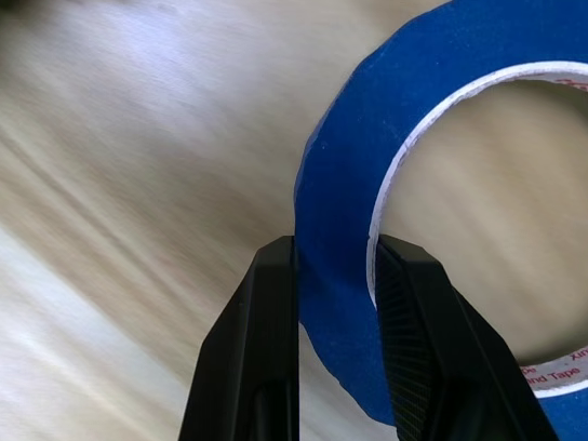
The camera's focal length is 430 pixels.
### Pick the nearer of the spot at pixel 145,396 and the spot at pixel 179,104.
the spot at pixel 179,104

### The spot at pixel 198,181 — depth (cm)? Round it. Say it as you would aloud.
eleven centimetres

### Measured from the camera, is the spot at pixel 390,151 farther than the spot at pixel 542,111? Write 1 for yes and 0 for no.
0

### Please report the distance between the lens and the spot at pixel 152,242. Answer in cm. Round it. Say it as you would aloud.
eleven centimetres

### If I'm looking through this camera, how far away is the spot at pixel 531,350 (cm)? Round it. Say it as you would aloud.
thirteen centimetres

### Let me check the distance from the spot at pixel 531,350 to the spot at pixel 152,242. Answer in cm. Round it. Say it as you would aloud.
eleven centimetres

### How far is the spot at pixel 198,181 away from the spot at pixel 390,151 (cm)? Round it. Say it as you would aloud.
five centimetres

